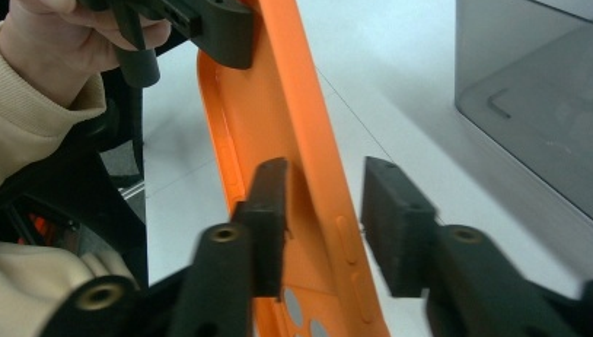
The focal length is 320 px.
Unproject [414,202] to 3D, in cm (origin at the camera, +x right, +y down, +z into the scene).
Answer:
(2.7, 0.8, 7.2)

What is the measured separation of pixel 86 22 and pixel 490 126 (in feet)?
0.786

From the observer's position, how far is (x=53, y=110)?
0.232m

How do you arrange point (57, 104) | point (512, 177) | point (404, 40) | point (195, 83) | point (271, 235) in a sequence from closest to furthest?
point (271, 235) < point (512, 177) < point (57, 104) < point (404, 40) < point (195, 83)

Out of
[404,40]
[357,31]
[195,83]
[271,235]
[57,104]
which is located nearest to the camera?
[271,235]

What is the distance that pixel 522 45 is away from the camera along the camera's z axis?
14.1cm

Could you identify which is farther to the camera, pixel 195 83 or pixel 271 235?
pixel 195 83

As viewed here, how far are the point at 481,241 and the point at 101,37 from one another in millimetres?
228

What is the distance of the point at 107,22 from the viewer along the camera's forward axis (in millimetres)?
159

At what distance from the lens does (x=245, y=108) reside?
12.8 centimetres

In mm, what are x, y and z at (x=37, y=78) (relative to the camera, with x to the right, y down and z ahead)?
(-178, -62, 216)

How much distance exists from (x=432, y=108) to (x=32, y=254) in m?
0.425

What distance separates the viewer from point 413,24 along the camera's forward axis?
30.2cm

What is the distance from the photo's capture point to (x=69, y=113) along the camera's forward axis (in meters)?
0.241

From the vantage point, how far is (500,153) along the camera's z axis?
0.655 ft

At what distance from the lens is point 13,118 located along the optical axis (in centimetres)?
22.9

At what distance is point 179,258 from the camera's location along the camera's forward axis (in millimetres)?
240

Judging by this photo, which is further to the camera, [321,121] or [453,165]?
[453,165]

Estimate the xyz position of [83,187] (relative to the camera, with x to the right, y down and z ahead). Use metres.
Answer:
(-0.314, 0.028, 0.464)

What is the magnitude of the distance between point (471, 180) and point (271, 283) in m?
0.177

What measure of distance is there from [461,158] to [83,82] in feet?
0.919

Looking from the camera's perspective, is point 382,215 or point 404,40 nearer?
point 382,215

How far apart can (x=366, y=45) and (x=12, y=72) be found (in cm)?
27.9
